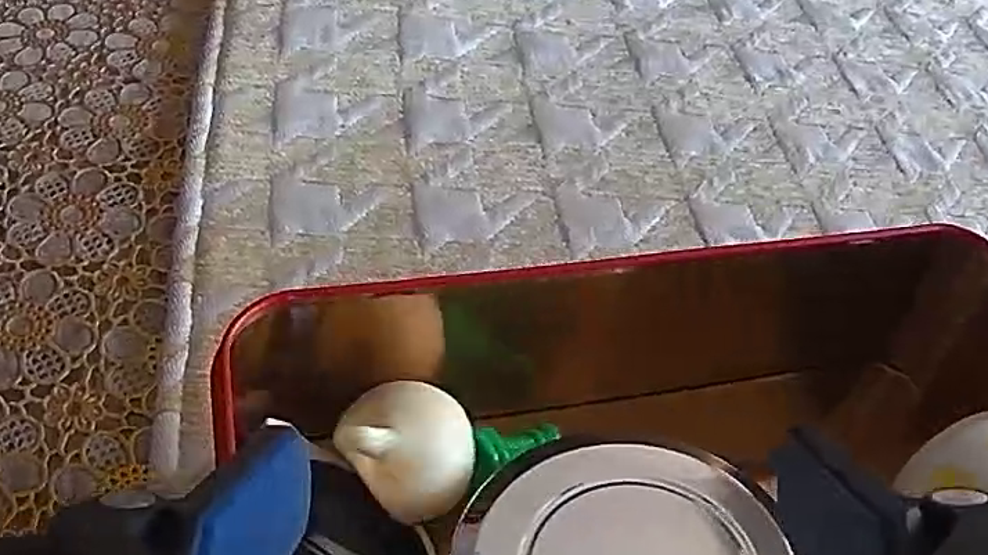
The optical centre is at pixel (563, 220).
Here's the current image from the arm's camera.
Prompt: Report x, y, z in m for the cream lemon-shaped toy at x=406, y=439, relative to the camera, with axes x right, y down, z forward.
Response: [-0.029, 0.050, 0.211]

